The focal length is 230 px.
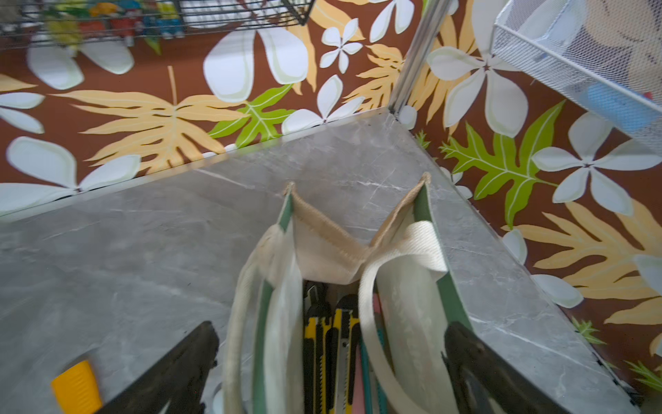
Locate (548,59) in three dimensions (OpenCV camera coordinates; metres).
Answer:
(0.246, -0.153, 0.260)

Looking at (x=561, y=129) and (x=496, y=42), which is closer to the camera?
(x=496, y=42)

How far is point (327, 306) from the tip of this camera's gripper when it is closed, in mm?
260

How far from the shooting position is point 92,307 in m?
0.324

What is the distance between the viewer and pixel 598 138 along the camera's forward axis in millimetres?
346

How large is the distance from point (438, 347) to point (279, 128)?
1.596 feet

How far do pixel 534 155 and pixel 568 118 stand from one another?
7.2 centimetres

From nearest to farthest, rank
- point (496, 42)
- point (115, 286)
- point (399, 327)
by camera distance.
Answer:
point (399, 327) → point (496, 42) → point (115, 286)

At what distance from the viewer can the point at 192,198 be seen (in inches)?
16.73

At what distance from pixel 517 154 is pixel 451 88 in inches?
7.67

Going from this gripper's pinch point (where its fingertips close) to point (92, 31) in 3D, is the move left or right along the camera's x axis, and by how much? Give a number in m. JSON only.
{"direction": "left", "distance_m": 0.184}

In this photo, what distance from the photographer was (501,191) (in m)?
0.501

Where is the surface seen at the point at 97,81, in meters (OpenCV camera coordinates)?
(-0.315, -0.156, 0.314)

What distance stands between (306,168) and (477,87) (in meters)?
0.386

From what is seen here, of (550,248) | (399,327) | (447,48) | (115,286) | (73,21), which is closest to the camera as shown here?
(73,21)

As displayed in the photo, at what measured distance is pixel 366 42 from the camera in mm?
477

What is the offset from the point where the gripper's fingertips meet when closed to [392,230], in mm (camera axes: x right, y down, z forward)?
(58, -28, 116)

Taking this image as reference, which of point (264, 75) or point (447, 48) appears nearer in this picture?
point (264, 75)

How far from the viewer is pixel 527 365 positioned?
373 mm

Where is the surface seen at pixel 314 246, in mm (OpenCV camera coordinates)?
(-15, 41, 242)

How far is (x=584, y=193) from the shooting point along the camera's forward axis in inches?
14.97

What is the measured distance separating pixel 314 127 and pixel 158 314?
45.9 cm

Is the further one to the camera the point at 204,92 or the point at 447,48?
the point at 447,48

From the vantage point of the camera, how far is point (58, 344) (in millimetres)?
299

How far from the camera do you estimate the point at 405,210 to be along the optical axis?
8.58 inches

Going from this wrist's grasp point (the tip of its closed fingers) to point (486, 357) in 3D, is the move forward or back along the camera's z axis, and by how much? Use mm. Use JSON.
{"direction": "back", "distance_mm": 22}

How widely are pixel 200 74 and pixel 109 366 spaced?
40.3cm
